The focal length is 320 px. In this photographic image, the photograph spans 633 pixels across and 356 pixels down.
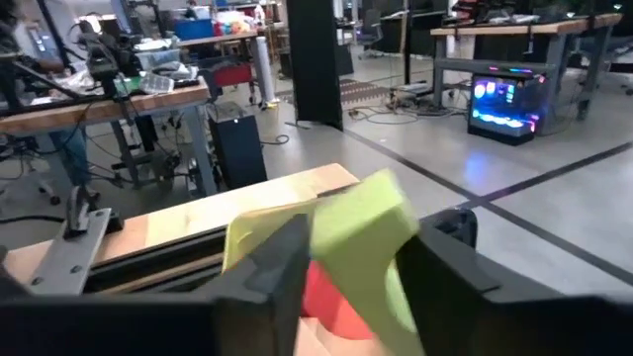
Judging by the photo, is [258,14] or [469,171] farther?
[258,14]

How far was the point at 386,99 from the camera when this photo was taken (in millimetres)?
3915

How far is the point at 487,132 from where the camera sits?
2729 millimetres

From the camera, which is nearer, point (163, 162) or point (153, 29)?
point (163, 162)

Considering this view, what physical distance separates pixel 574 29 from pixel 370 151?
166.9 cm

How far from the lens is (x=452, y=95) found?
3598 millimetres

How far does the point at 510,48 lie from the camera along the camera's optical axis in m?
2.67

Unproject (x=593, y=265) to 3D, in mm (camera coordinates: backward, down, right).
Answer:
(-1314, 357, 1139)

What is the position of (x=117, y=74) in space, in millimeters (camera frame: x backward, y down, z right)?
(-1321, -424, -811)

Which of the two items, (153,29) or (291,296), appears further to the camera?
(153,29)

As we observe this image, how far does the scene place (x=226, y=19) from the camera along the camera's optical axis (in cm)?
365.2

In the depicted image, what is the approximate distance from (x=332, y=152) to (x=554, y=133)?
179.2cm

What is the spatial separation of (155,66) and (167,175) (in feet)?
2.85

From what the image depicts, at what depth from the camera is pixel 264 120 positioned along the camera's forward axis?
12.989 ft

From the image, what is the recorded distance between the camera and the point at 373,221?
81mm

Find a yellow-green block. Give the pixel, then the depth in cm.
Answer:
(361, 242), 8.4 cm

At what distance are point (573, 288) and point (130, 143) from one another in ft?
9.73

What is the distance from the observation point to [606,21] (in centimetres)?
246.9
